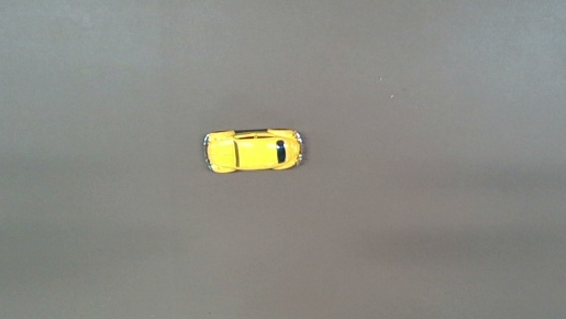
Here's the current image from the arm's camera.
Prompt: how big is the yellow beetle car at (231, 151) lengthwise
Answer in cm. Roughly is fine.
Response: Approximately 11cm.

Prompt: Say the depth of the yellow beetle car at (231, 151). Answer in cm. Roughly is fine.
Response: Approximately 47cm.

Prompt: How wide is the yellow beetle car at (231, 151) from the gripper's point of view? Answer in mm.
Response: Approximately 45mm.

